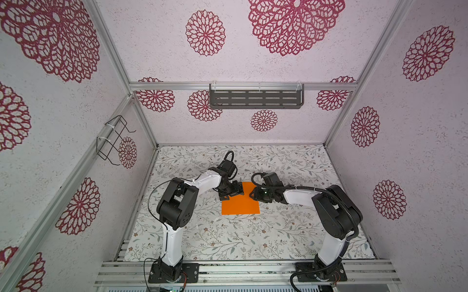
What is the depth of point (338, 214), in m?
0.50
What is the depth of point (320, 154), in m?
1.19
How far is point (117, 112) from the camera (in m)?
0.87
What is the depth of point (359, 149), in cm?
98.1
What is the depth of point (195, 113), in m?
1.10
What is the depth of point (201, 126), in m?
1.17
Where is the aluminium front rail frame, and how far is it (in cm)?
(108, 273), 76.7 cm
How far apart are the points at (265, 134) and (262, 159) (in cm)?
18.9
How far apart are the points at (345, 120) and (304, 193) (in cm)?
74.8
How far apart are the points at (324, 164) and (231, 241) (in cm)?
73.9
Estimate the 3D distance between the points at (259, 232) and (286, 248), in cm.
13.7
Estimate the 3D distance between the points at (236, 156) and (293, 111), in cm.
44.8
